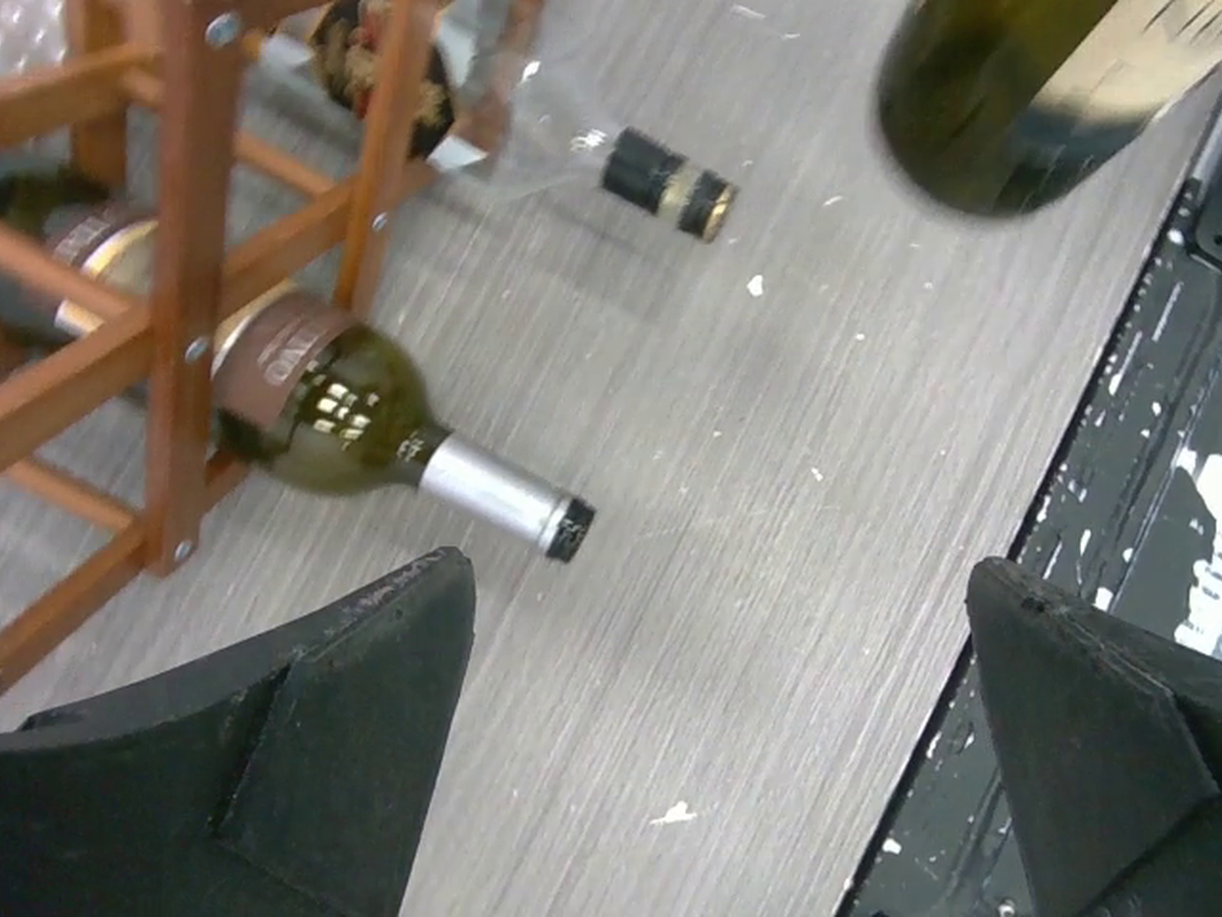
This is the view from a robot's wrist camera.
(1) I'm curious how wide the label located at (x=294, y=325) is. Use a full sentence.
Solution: The label located at (x=294, y=325) is approximately 27mm in width.
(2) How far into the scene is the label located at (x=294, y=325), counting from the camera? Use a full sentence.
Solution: The depth of the label located at (x=294, y=325) is 311mm.
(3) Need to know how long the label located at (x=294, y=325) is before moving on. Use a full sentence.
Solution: The real-world length of the label located at (x=294, y=325) comes to approximately 54mm.
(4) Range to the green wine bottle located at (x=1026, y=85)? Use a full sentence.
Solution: The z-distance from the camera to the green wine bottle located at (x=1026, y=85) is 189mm.
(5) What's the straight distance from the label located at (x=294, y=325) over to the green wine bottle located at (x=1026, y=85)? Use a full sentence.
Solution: Measured point to point, the label located at (x=294, y=325) and the green wine bottle located at (x=1026, y=85) are 266mm apart.
